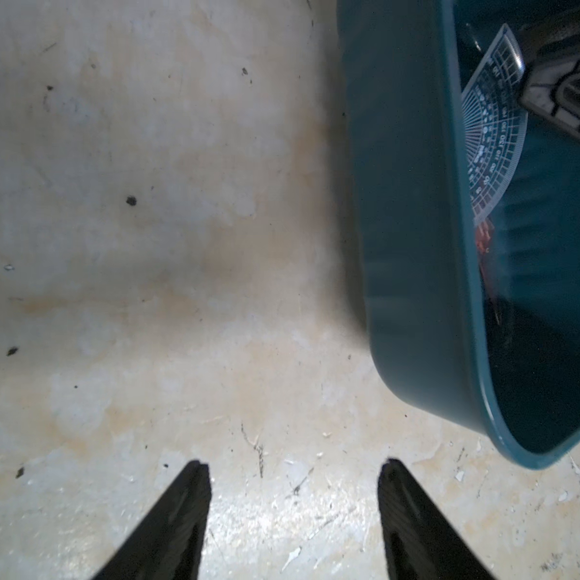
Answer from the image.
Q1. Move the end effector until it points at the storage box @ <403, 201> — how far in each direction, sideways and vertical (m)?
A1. 0.042 right, 0.060 up

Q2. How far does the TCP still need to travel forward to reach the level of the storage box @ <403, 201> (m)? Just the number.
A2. 0.068

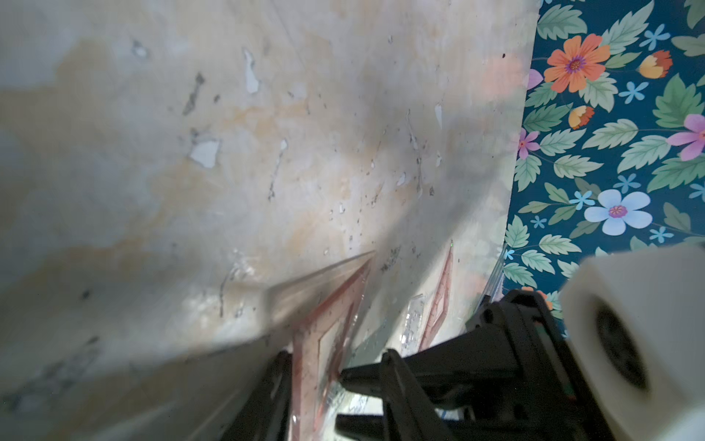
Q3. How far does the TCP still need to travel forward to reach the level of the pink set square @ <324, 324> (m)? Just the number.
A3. 0.018

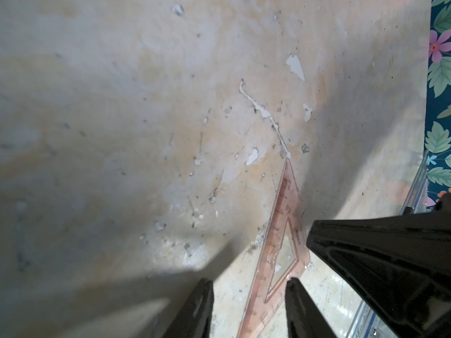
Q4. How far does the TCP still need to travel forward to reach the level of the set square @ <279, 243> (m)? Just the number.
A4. 0.041

